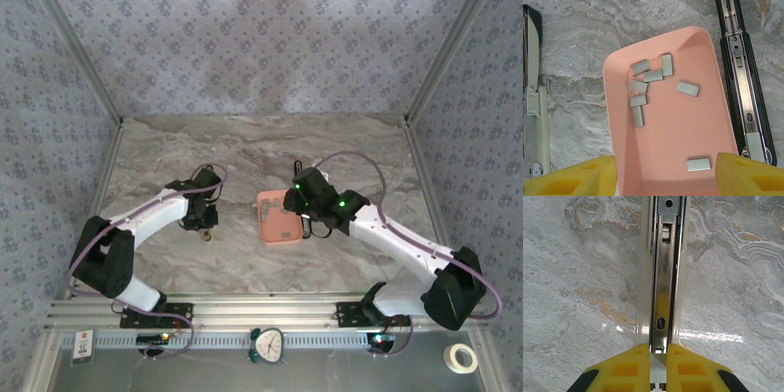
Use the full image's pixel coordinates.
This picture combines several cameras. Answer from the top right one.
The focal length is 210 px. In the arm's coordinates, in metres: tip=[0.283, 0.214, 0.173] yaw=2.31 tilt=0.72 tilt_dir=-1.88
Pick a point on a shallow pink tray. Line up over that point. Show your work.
Shallow pink tray: at (707, 133)
Going straight down, the gripper lands at: (722, 137)
Gap right in the picture ≈ -0.016 m
Gap up in the picture ≈ 0.004 m
Picture right, in the arm's axes = (cos(yaw), sin(yaw)) = (cos(2.31), sin(2.31)) = (-0.674, 0.739)
Picture up, in the arm's axes = (-sin(yaw), cos(yaw)) = (-0.739, -0.674)
Move = gap right × picture right + gap up × picture up = -0.016 × (-0.674, 0.739) + 0.004 × (-0.739, -0.674) = (0.008, -0.015) m
Goal = tip + move = (0.283, 0.214) + (0.008, -0.015) = (0.291, 0.199) m
Length of the move = √(0.008² + (-0.015)²) = 0.017 m
Already lined up (within 0.02 m)? 0.017 < 0.02, so yes
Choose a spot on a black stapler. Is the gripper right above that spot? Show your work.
Black stapler: at (736, 57)
Going straight down, the gripper lands at: (722, 137)
Gap right in the picture ≈ 0.024 m
Gap up in the picture ≈ 0.083 m
Picture right, in the arm's axes = (cos(yaw), sin(yaw)) = (cos(2.31), sin(2.31)) = (-0.674, 0.739)
Picture up, in the arm's axes = (-sin(yaw), cos(yaw)) = (-0.739, -0.674)
Move = gap right × picture right + gap up × picture up = 0.024 × (-0.674, 0.739) + 0.083 × (-0.739, -0.674) = (-0.078, -0.038) m
Goal = tip + move = (0.283, 0.214) + (-0.078, -0.038) = (0.205, 0.176) m
Length of the move = √((-0.078)² + (-0.038)²) = 0.087 m
Lined up (within 0.02 m)? 0.087 ≥ 0.02, so no
